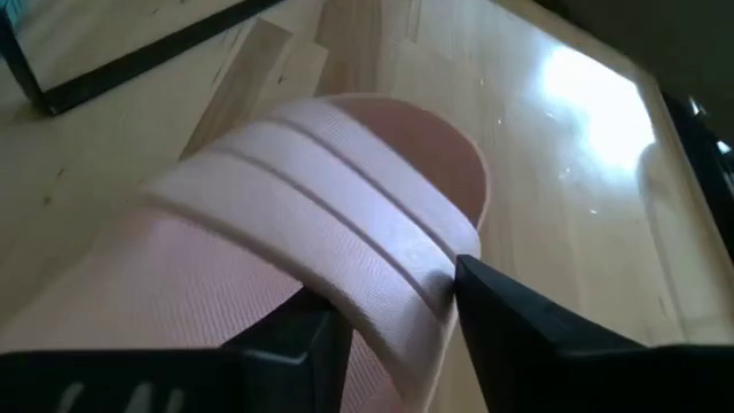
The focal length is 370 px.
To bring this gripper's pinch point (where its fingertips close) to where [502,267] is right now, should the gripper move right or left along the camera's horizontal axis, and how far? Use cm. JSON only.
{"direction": "right", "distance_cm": 6.0}

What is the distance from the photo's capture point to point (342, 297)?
79mm

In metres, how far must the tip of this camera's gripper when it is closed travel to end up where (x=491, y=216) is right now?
0.12

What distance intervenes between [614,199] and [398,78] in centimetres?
18.7

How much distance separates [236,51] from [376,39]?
0.10 meters

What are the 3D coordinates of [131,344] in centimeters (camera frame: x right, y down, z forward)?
(-7.7, 4.4, 11.8)

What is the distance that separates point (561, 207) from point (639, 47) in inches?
11.96

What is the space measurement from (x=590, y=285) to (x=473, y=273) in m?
0.17

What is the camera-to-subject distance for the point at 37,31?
15.5cm

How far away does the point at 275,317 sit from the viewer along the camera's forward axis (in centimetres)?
6.8

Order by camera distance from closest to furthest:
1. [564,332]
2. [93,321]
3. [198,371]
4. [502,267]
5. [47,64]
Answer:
[198,371]
[564,332]
[93,321]
[47,64]
[502,267]

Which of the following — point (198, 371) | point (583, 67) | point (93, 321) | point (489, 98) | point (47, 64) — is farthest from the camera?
point (583, 67)

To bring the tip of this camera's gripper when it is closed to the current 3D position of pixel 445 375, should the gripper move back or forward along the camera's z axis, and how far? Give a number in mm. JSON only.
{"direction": "forward", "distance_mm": 50}

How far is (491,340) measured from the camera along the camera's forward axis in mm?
81

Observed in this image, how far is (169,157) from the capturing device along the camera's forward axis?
15.5 cm

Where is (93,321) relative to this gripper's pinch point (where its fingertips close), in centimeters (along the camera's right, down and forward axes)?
(-10.0, 1.8, 0.8)

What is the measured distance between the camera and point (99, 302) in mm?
120

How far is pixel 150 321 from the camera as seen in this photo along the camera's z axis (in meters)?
0.12

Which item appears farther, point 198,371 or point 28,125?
point 28,125

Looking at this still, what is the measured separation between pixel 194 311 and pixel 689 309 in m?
0.31

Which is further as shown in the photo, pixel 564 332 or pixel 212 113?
pixel 212 113

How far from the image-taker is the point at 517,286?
84 mm

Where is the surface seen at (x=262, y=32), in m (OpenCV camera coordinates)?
(-0.063, -0.099, 0.209)

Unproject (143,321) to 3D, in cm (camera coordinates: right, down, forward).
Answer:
(-7.6, 3.8, 12.2)

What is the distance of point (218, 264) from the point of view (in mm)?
137
